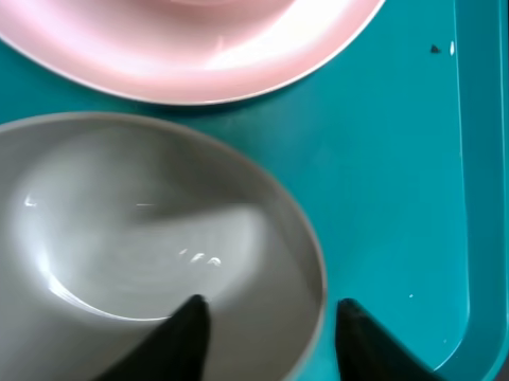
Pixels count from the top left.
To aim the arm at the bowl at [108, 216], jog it 6.7 cm to the left and 0.0 cm up.
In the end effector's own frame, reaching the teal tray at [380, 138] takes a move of 5.3 cm to the right, 2.2 cm up and 9.2 cm forward.
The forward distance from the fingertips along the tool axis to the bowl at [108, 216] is 5.2 cm.
